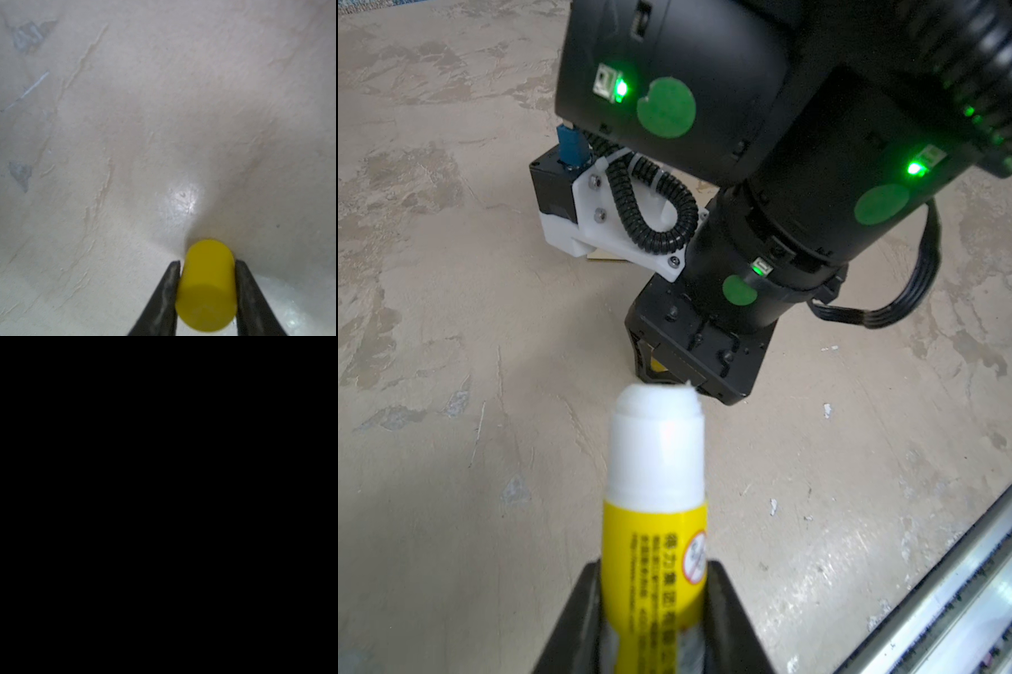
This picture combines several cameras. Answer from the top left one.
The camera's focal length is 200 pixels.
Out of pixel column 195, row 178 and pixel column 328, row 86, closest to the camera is pixel column 328, row 86.
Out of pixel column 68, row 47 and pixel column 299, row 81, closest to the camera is pixel column 299, row 81.
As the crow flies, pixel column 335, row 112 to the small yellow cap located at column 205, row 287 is 8 cm.
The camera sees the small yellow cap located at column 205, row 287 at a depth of 8 cm.
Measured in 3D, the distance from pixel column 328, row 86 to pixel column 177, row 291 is 10 cm.
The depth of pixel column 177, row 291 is 8 cm.
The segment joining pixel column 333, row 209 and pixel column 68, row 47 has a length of 14 cm.
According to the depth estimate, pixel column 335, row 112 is 6 cm from the camera.
